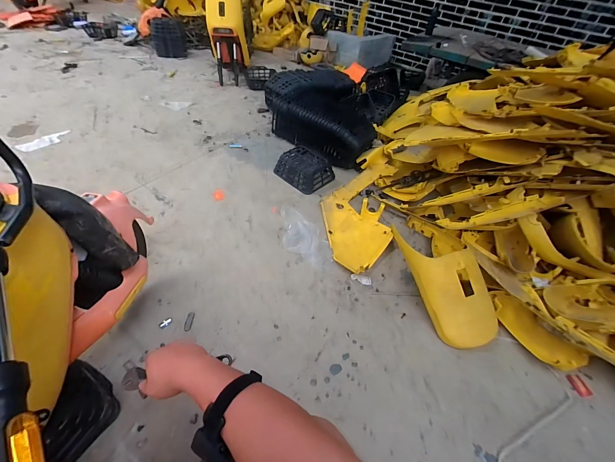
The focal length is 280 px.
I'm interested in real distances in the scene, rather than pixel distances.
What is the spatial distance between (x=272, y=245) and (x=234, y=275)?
230 mm

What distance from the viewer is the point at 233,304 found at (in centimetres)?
107.3

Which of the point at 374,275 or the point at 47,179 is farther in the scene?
the point at 47,179

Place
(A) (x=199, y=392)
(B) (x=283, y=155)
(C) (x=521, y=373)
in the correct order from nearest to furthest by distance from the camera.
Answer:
(A) (x=199, y=392) → (C) (x=521, y=373) → (B) (x=283, y=155)

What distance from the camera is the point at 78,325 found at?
0.67 metres

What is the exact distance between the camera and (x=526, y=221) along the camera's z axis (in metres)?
1.31

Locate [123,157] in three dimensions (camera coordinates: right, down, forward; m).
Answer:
(-1.085, -0.432, 1.656)

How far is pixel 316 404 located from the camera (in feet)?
2.92

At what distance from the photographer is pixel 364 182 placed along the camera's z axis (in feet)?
5.45

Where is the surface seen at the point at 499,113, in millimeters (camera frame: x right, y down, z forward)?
(950, -581, 1391)

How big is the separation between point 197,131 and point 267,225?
3.453 feet

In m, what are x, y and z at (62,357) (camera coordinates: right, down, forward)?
(-0.536, 0.276, 0.613)

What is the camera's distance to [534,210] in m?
1.27

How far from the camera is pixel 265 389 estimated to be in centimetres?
37.5

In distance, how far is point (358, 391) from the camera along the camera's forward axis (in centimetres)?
91.0

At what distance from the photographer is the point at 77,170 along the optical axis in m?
1.55

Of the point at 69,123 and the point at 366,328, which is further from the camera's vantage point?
the point at 69,123

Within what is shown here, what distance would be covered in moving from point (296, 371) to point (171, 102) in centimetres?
221.3

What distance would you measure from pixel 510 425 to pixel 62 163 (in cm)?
238.2

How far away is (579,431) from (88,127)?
286.5cm

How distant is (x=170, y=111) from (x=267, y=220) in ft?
4.54

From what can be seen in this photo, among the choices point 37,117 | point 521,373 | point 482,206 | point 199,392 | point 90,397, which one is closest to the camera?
point 199,392

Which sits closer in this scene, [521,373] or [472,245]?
[521,373]
